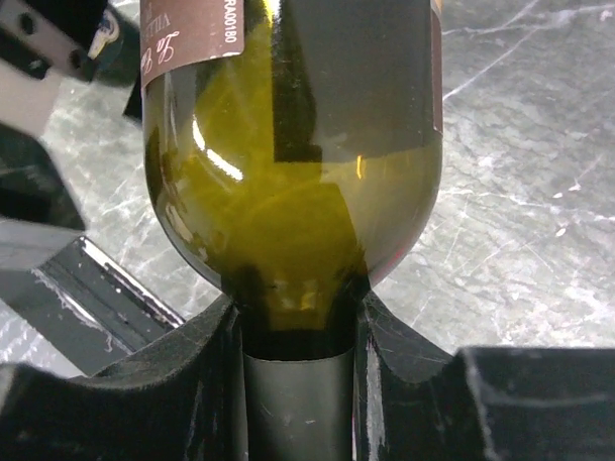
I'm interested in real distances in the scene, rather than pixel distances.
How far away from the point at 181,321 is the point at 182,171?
38.7 centimetres

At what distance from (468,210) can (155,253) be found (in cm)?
31.3

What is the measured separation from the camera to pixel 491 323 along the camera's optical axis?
14.99 inches

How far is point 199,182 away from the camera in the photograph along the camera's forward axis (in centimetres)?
9.2

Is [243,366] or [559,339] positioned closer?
[243,366]

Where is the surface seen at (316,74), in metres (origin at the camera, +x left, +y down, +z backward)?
(-0.002, -0.029, -0.082)

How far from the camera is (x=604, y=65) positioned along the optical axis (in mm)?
361

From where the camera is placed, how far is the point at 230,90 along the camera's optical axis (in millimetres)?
84

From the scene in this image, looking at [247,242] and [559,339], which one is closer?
[247,242]

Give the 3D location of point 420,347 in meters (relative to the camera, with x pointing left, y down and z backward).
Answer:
(-0.022, 0.023, -0.084)

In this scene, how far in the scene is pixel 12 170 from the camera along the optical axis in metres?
0.13

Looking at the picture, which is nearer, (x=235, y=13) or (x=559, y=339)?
(x=235, y=13)

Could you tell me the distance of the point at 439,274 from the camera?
1.285 feet

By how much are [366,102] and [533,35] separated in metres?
0.37

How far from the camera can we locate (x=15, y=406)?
0.04 metres

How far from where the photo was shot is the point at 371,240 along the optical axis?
93 mm

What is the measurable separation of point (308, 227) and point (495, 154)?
0.34 m

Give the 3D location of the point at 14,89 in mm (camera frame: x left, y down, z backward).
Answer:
(91, -44, -139)

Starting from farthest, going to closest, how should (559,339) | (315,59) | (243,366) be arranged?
(559,339), (243,366), (315,59)

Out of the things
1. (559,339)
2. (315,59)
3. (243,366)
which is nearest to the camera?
(315,59)

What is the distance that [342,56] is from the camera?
8.3 centimetres

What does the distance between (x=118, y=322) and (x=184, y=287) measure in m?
0.08

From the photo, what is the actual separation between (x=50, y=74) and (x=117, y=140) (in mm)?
344
